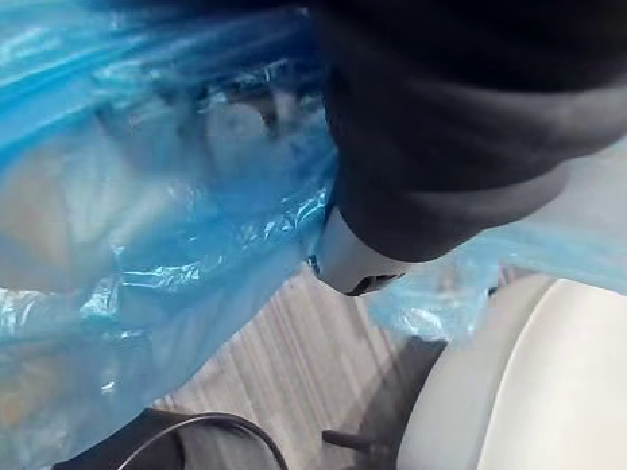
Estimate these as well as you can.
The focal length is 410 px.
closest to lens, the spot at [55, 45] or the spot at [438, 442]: the spot at [55, 45]
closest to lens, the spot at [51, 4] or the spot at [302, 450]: the spot at [51, 4]
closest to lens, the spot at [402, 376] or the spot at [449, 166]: the spot at [449, 166]
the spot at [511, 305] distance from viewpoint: 0.814 m
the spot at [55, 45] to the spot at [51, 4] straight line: 0.007 m
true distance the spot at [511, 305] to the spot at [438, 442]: 0.318 m
